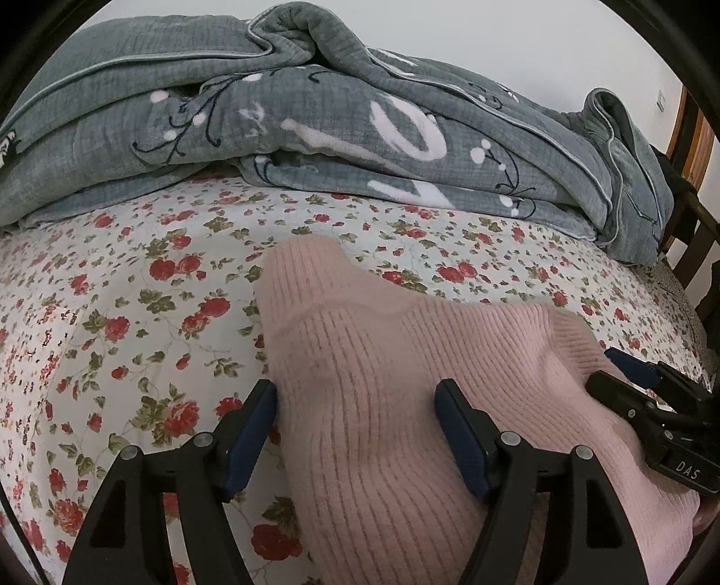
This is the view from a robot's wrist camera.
Distance of the spot at pixel [129, 395] relative to the spot at pixel [351, 349] in cm? -> About 11.8 cm apart.
Judging from the image, how far is the spot at pixel [366, 439] from the spot at pixel [194, 431] in cm? -> 8.1 cm
distance camera the spot at pixel [205, 447]
In cm, please. -> Maybe 6.5 cm.
Could you estimate how far the spot at pixel [581, 222] is from the camera in cm? -> The spot at pixel [581, 222] sits about 34.8 cm away.
What's the camera depth reading for the spot at pixel [366, 439] in cm? -> About 8.4 cm.
Say which is more distant from the camera: the spot at pixel [515, 348] or the spot at pixel [194, 431]. -> The spot at pixel [515, 348] lies farther out.
How far does the spot at pixel [581, 222] sit from the spot at pixel [205, 447] in cm? -> It comes to 56.2 cm.
Find the distance between the spot at pixel [129, 395] and the camera. In cm, please. -> Roughly 10.3 cm.
